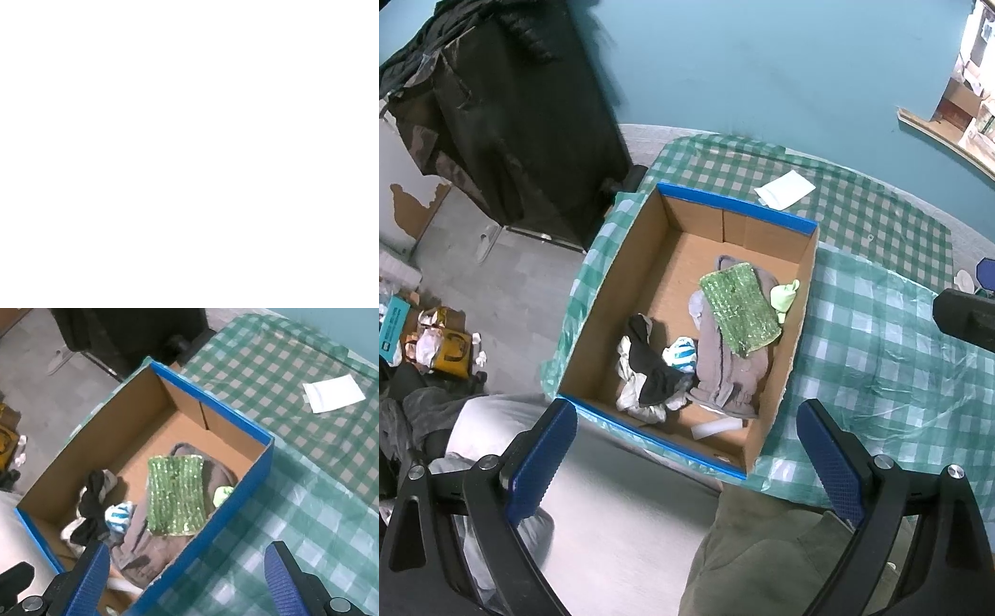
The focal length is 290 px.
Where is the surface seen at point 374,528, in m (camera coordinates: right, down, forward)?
(0.275, 0.096, 0.364)

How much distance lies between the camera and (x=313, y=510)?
397 mm

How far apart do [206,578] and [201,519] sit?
0.09 m

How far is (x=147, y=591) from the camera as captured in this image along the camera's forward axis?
0.30 metres

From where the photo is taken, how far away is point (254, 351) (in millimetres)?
973

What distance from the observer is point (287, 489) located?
1.372ft

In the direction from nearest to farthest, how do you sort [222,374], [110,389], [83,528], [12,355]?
[83,528]
[222,374]
[110,389]
[12,355]

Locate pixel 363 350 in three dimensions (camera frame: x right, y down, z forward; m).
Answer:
(0.565, -0.368, 0.780)

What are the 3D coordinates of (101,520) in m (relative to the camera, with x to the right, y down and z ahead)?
(-0.125, 0.083, 0.397)

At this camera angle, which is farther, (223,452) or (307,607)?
(223,452)

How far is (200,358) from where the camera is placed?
985mm

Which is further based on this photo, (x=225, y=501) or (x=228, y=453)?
(x=228, y=453)

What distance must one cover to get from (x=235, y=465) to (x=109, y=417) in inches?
8.12

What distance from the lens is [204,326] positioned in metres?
1.32

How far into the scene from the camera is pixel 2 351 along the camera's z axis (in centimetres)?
207.2

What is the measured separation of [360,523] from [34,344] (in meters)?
2.39

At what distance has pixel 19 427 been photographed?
159.3cm

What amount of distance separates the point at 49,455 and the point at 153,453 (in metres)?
1.18

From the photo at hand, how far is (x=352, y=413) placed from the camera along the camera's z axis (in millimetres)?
786

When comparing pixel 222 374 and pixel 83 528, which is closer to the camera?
pixel 83 528

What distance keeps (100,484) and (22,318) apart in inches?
106.93

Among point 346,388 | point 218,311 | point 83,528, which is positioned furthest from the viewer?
point 218,311

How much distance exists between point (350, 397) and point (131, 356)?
83.7 centimetres
